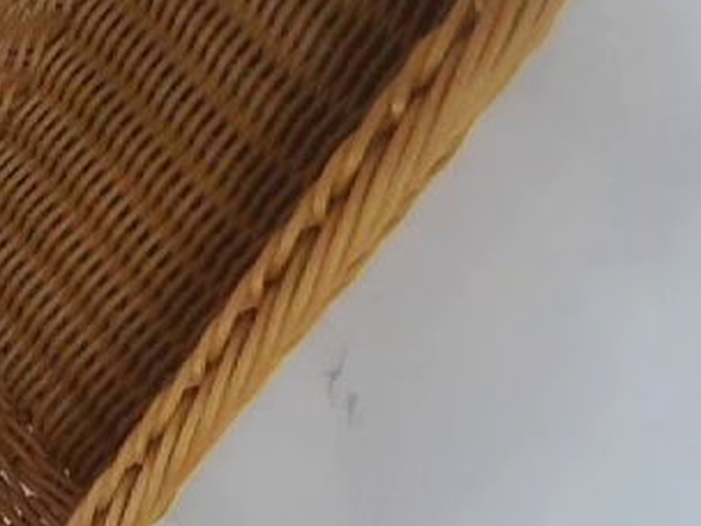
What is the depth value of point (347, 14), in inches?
Its depth is about 12.3 in.
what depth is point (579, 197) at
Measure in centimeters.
Around 28.7 cm.
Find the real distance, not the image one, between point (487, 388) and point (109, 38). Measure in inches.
approx 6.0 in
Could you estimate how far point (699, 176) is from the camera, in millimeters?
Its depth is about 274 mm.
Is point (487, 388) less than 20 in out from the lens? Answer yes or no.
yes
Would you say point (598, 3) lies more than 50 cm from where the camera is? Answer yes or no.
no
